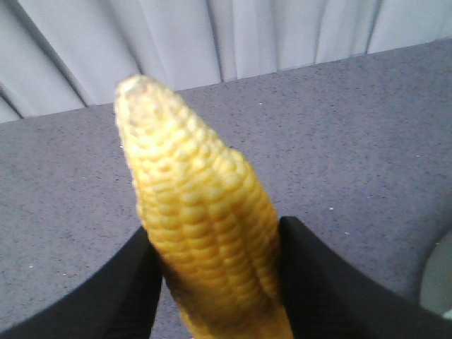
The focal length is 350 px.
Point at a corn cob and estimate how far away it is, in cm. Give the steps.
Pixel: (207, 215)
Endpoints: (147, 233), (261, 186)
Apparent span = √((261 − 147)² + (233 − 186)²) = 123 px
Real span ≈ 3.6 cm
Distance = focal length × real span ÷ apparent span = 350 × 3.6 ÷ 123 = 10.2 cm
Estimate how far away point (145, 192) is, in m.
0.09
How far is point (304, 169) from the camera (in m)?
0.49
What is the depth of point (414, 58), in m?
0.56
